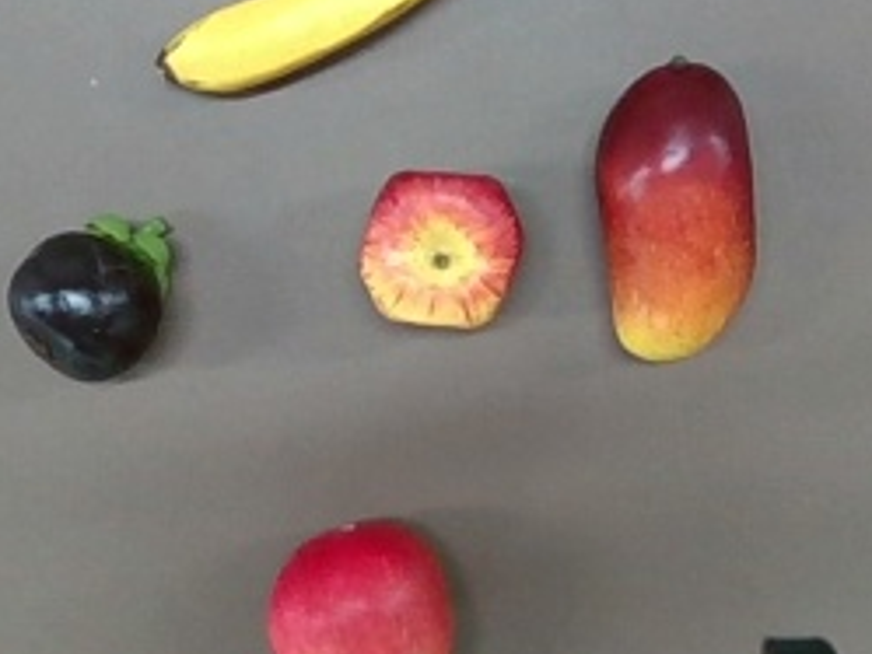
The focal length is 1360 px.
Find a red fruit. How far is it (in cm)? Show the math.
Position in the image: (362, 599)
Edge pixels: (271, 626), (453, 626)
Apparent size = 453 − 271 = 182 px
Physical size ≈ 7.3 cm
Depth = focal length × physical size / apparent size = 1360 × 7.3 / 182 = 54.5 cm
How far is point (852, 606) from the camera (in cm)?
59.9
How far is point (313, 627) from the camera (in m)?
0.533
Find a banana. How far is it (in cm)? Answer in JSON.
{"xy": [292, 26], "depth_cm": 55.5}
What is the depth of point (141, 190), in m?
0.589
